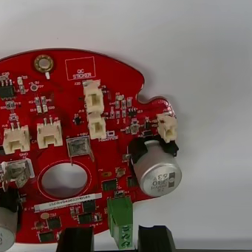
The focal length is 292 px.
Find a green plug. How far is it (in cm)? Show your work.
Location: (120, 222)
Edge pixels: (119, 197), (120, 249)
Span in pixels = sqrt((120 - 119)**2 + (249 - 197)**2) = 52 px
Actual span ~ 2.2 cm
Depth = focal length * actual span / span in pixels = 292 * 2.2 / 52 = 12.4 cm
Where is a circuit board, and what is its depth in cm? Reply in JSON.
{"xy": [66, 112], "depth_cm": 10.2}
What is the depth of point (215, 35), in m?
0.108
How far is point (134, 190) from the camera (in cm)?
12.4
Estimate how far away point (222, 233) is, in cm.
14.4
